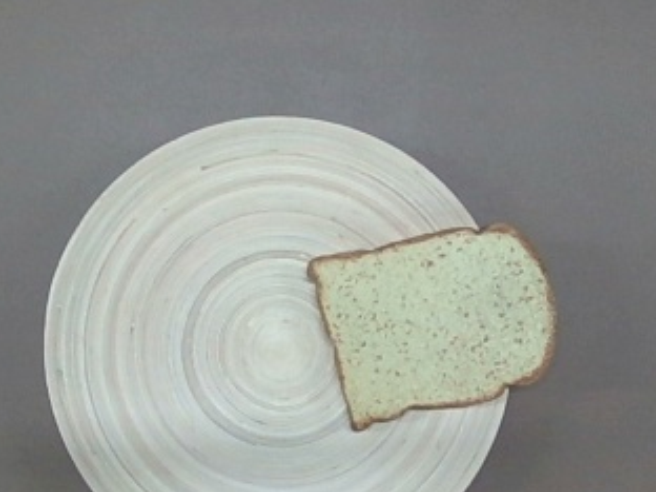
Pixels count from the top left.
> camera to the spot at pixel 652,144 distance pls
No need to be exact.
560 mm
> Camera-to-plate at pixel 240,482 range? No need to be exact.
533 mm
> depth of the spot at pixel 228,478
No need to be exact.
532 mm
